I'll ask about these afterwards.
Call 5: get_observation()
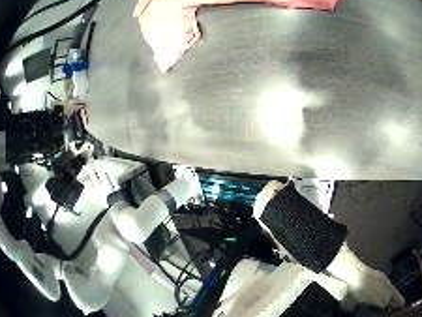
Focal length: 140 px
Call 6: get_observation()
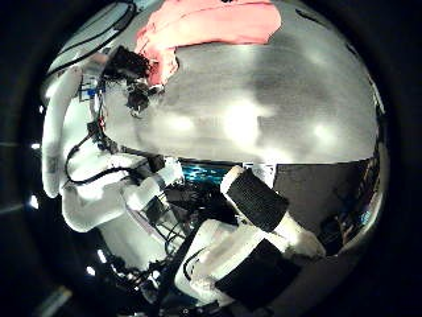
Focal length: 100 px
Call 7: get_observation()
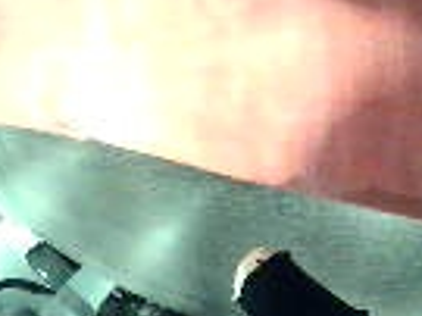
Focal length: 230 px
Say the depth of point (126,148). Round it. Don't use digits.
Thirteen centimetres
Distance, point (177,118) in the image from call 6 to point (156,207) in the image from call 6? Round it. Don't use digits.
One hundred seventy-five centimetres
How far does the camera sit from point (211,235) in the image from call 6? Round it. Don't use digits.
Eighteen centimetres
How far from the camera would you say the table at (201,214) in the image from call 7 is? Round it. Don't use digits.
Thirteen centimetres
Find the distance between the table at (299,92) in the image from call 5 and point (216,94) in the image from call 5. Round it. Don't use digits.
Seventeen centimetres
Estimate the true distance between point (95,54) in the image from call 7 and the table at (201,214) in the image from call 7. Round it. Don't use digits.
Ten centimetres
